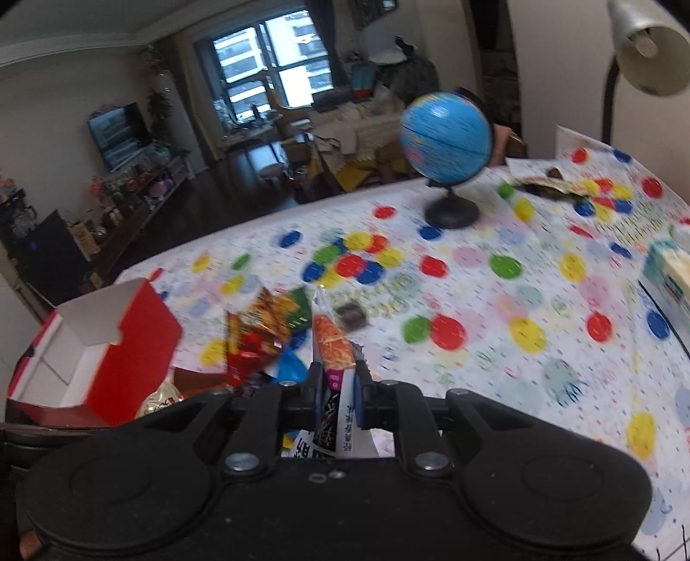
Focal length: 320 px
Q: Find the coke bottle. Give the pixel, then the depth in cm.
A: can't see any coke bottle
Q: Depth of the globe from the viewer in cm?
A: 37 cm
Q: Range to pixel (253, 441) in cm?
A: 6 cm
